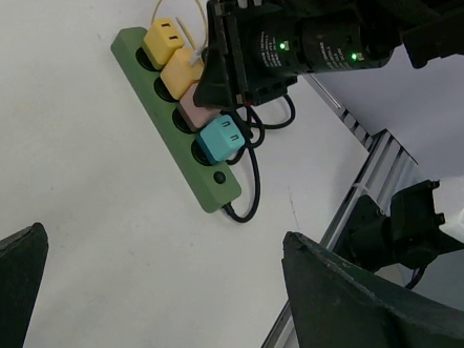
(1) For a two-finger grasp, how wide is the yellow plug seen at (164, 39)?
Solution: 48 millimetres
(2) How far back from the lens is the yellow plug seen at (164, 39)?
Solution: 473 millimetres
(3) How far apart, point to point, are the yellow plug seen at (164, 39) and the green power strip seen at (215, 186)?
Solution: 180 millimetres
